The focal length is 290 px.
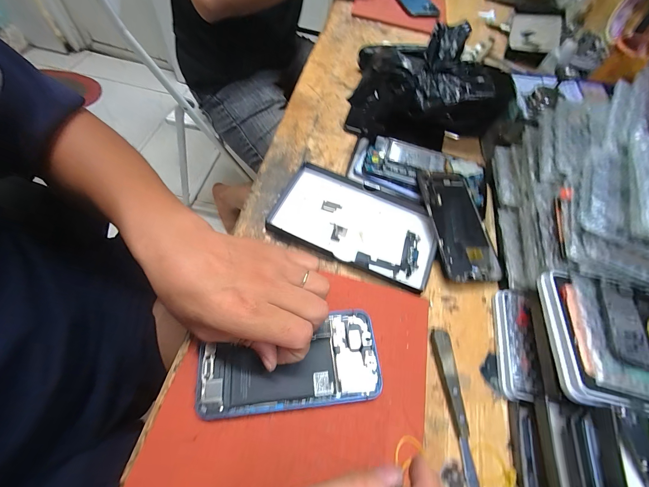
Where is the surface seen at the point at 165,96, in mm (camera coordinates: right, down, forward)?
(-789, -729, 1427)

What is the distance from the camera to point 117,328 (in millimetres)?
351

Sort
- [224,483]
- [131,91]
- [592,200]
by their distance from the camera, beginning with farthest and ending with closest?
[131,91] > [592,200] > [224,483]

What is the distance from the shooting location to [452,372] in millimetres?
253

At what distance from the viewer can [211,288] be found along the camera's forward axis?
0.654ft

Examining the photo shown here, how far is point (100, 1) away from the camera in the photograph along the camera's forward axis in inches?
21.05

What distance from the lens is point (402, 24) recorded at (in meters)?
0.586

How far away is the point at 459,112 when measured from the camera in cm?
39.1

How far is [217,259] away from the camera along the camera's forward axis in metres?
0.214

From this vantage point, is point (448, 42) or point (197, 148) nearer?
point (448, 42)

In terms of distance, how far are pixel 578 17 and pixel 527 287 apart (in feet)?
2.268

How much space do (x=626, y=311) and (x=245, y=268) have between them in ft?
0.945

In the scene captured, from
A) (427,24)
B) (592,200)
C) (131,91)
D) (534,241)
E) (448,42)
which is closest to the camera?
(592,200)

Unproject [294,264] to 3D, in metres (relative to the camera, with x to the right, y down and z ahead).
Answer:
(-0.024, 0.017, 0.234)

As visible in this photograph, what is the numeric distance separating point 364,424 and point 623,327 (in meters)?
0.205

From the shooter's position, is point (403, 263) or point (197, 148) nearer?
point (403, 263)

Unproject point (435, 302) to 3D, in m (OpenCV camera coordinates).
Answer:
(0.114, 0.060, 0.295)

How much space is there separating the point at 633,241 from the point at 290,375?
27.7 centimetres

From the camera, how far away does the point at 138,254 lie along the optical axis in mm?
210

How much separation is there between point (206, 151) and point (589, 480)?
133.9 centimetres

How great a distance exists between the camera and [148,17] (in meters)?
1.129

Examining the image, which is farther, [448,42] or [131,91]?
[131,91]

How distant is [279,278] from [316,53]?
0.458 m
